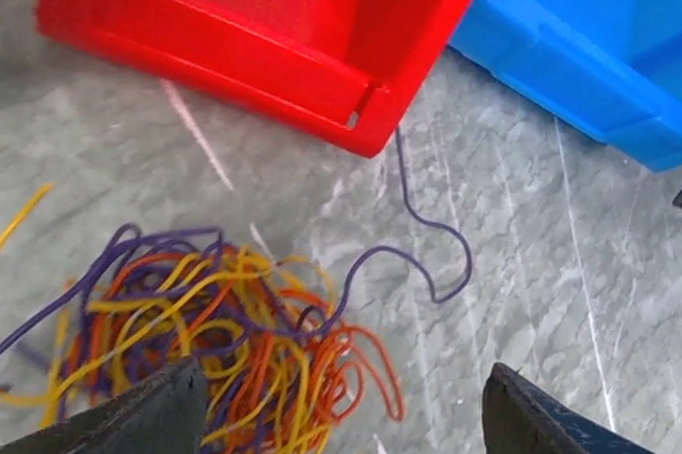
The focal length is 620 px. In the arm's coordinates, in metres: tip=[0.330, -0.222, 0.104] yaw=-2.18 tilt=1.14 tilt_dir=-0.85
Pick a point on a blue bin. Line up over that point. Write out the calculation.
Blue bin: at (657, 47)
Spot straight below the gripper: (248, 386)
Offset right in the picture ~ 0.208 m
Offset up in the picture ~ 0.186 m
Picture right, in the arm's axes = (cos(yaw), sin(yaw)) = (cos(-2.18), sin(-2.18)) = (-0.572, -0.820)
Picture up, in the arm's axes = (-sin(yaw), cos(yaw)) = (0.820, -0.572)
Move = offset right * picture right + offset up * picture up = 0.208 * (-0.572, -0.820) + 0.186 * (0.820, -0.572) = (0.034, -0.277) m
New position = tip + move = (0.330, -0.222) + (0.034, -0.277) = (0.364, -0.499) m
Length of the move = sqrt(0.034**2 + (-0.277)**2) = 0.279 m
Already lined up (within 0.02 m)? 0.279 >= 0.02, so no
